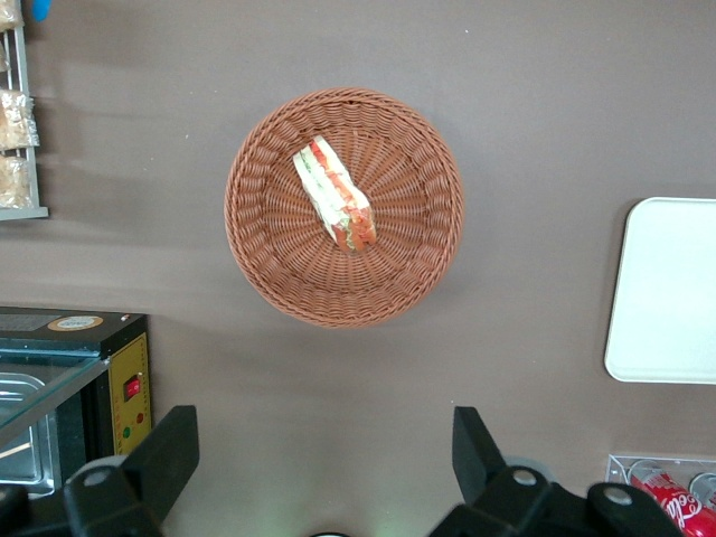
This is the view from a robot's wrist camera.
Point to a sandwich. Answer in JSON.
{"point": [335, 194]}
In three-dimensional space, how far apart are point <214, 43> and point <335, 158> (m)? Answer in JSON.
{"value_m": 0.222}
